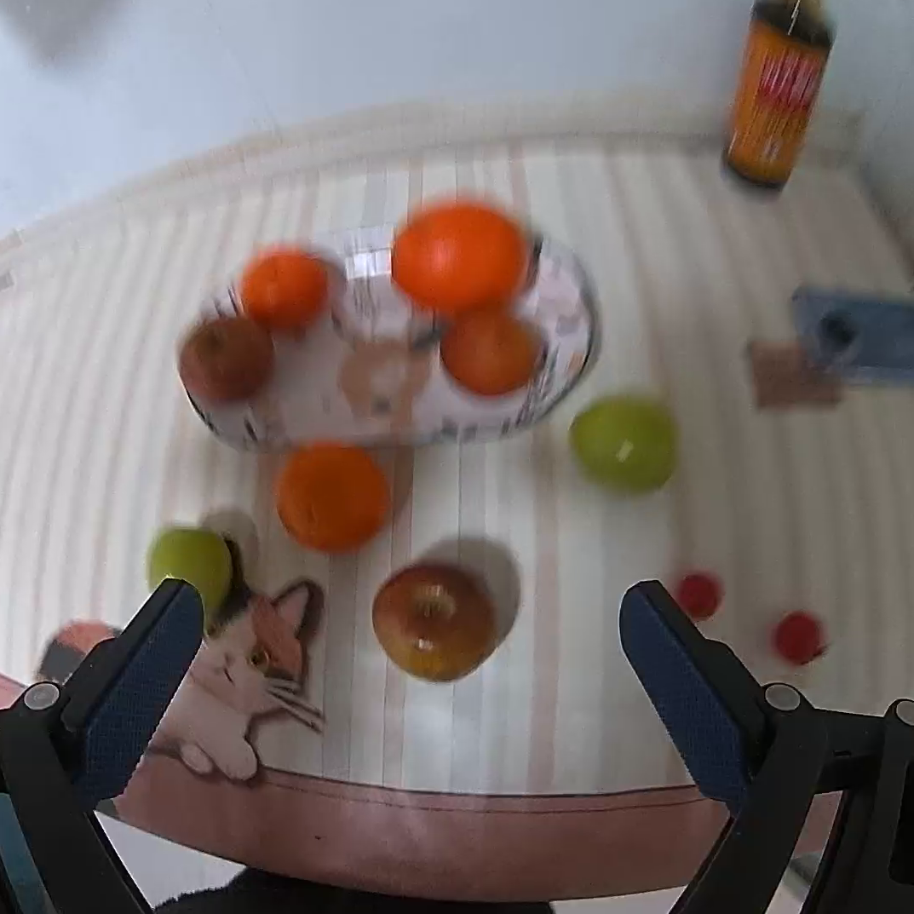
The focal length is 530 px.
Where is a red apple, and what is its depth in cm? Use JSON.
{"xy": [435, 621], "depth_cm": 24.0}
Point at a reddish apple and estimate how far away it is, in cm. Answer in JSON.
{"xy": [227, 359], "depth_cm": 30.7}
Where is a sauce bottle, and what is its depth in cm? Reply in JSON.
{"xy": [778, 89], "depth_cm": 24.2}
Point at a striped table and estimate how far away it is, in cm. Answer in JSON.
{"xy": [499, 727], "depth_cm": 26.3}
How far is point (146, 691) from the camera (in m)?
0.078
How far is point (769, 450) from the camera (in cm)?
27.9
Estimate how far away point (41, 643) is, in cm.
34.3
